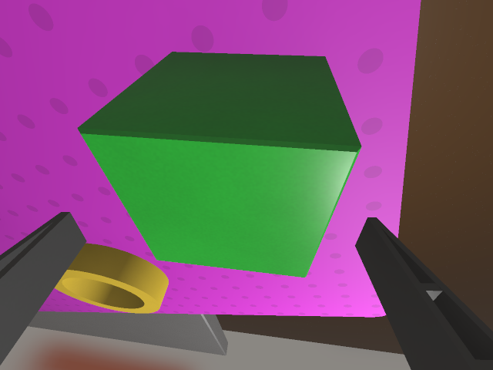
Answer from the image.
Given the gripper's current pointing direction, how far ahead of the fingertips is the roll of tape @ (x=115, y=274)? Use inches. 1.9 in
tool tip to the cube @ (x=229, y=158), distance please
Use inches. 2.0 in
Is point (x=14, y=164) less than 7.6 in away from the gripper tips or not? Yes or no? yes
Does the extended centerline of the gripper come within 2 in of the roll of tape @ (x=115, y=274)? Yes or no? no
Looking at the image, does point (x=127, y=284) sit to the right of the end effector? Yes or no? no
If the gripper moves 0.8 in in the direction it points, is it still short of point (x=127, y=284), or not? Yes or no? yes
Is point (x=346, y=91) beyond where the jaws end up after a 2 in advance along their pointing direction? Yes or no? no
